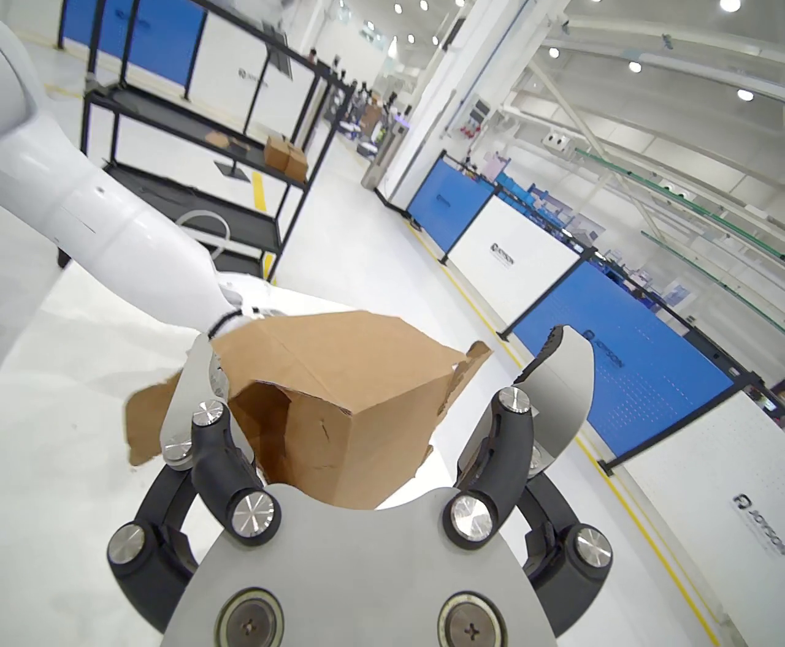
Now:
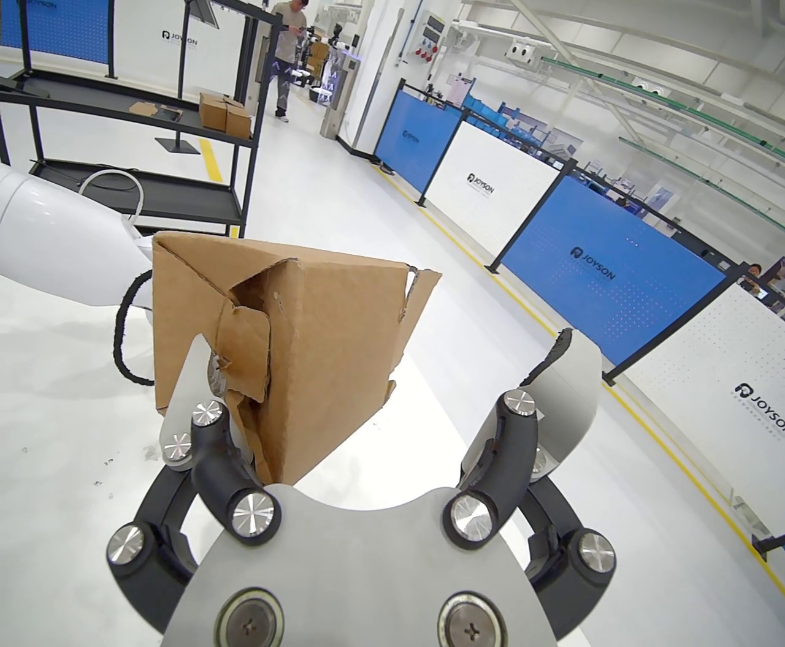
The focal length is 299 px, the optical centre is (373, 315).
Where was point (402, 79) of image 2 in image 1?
[444, 150]
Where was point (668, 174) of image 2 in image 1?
[687, 273]
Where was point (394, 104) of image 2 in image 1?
[432, 170]
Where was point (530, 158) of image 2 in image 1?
[552, 239]
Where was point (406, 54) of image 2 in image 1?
[451, 129]
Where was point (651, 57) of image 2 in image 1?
[679, 163]
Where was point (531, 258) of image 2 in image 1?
[542, 332]
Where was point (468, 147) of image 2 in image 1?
[495, 220]
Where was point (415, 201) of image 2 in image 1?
[438, 258]
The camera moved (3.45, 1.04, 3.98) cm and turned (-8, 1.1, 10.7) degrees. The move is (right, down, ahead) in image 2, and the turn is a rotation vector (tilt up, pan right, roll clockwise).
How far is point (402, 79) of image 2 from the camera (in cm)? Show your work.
In image 1: (444, 150)
Lens distortion: too large to triangulate
Depth by eye ≈ 318.9 cm
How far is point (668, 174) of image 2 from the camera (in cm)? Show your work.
In image 1: (687, 273)
Lens distortion: too large to triangulate
Depth by eye ≈ 312.5 cm
